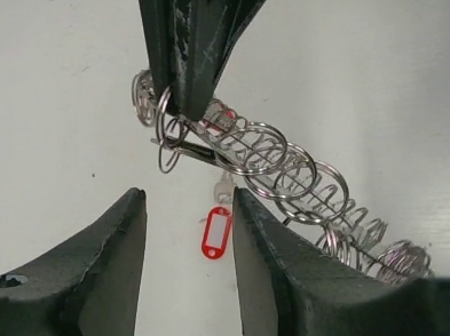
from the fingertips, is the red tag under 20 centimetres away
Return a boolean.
False
